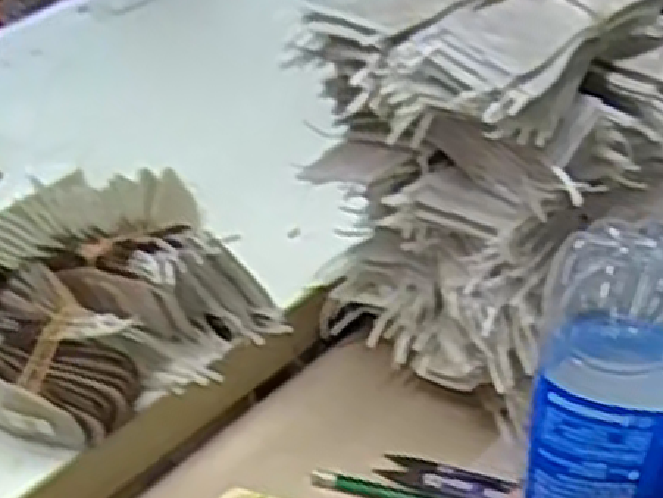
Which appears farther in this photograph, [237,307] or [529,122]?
[237,307]

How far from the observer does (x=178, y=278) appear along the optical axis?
0.637 metres

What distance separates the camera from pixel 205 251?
650 millimetres

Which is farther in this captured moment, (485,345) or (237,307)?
(237,307)

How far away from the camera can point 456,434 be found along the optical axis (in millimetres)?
637

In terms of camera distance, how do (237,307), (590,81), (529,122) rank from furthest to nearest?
(237,307)
(590,81)
(529,122)

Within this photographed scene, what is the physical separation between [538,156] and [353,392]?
0.210 m

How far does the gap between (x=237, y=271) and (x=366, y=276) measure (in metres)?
0.082

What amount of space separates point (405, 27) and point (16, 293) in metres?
0.274

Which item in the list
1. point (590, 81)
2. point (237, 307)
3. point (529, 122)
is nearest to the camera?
point (529, 122)

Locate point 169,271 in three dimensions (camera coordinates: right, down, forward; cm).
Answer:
(-8.9, 1.3, 63.2)

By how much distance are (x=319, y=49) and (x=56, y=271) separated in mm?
216

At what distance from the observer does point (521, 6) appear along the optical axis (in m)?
0.569

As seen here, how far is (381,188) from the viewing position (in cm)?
63.2

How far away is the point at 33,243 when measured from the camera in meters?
0.712

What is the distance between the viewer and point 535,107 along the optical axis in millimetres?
540

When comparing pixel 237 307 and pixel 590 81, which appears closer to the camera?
pixel 590 81

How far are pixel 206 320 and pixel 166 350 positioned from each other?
29 millimetres

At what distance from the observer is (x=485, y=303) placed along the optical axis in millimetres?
586

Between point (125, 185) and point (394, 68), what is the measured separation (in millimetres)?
248

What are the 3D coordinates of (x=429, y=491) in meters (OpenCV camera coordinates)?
(0.054, 0.134, 0.603)

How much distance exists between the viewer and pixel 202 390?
657 millimetres

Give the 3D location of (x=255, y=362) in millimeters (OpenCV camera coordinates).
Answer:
(-45, 68, 668)
